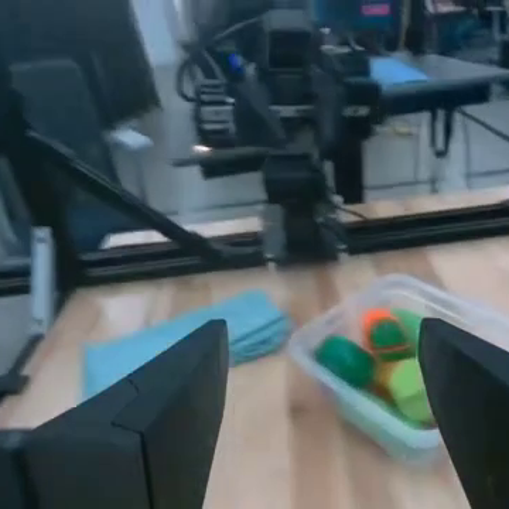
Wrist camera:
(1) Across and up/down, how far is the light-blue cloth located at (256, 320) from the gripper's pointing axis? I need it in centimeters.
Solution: 4.2 to the left and 20.7 down
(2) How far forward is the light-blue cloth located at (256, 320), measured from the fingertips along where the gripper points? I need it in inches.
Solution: 15.4
